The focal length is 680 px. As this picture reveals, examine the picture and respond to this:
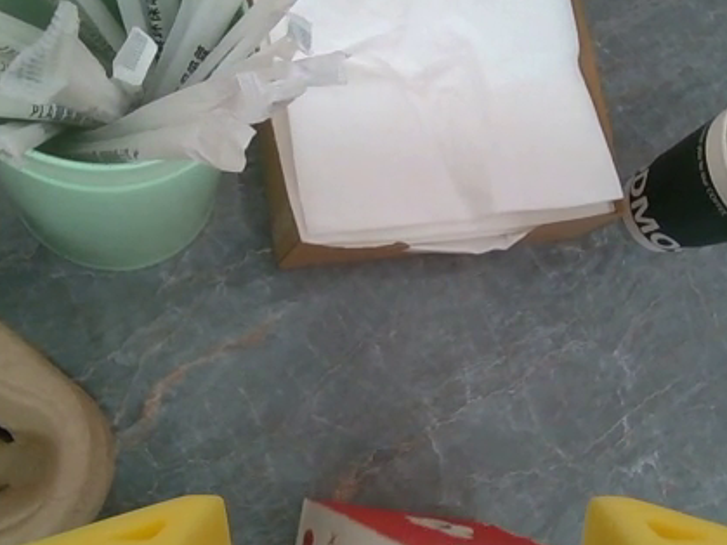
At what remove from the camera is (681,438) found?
0.454 meters

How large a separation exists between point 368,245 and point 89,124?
0.162 m

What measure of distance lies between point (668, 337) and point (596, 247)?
0.083m

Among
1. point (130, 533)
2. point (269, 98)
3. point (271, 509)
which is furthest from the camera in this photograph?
point (271, 509)

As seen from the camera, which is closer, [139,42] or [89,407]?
[139,42]

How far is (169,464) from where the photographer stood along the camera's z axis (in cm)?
35.7

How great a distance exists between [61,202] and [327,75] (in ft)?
0.416

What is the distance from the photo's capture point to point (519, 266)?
17.45 inches

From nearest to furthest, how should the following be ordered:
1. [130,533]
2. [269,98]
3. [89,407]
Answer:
1. [130,533]
2. [269,98]
3. [89,407]

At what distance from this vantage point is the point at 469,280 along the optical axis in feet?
1.413

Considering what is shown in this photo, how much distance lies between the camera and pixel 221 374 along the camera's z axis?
14.73 inches

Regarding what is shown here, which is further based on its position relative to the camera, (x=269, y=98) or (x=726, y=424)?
(x=726, y=424)

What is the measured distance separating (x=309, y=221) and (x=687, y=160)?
0.774 feet

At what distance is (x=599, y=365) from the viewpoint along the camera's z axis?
1.465ft

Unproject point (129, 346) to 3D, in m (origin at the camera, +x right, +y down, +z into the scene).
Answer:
(-0.123, 0.039, 0.364)

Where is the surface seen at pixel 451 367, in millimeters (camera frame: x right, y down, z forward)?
(54, 58, 415)

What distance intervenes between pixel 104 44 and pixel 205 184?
0.069 metres

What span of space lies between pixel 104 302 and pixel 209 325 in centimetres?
5.5

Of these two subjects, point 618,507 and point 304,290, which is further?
point 304,290

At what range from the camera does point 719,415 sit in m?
0.468

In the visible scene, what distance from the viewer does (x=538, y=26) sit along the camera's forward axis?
0.427m

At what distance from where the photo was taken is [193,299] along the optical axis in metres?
0.378

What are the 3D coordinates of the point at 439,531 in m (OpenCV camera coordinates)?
(0.032, 0.109, 0.285)
